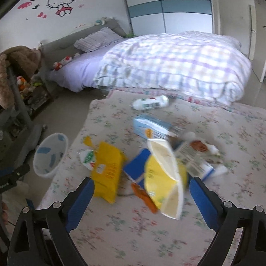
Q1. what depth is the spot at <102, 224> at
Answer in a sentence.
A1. The depth is 20.2cm.

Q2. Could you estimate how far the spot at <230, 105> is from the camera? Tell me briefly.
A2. 33.6cm, roughly.

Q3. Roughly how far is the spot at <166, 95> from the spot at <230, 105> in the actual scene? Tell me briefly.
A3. roughly 23.4cm

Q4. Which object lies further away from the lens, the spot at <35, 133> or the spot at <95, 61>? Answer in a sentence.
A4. The spot at <35, 133> is the farther one.

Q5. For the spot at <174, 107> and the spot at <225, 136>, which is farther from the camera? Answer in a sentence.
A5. I think the spot at <174, 107>.

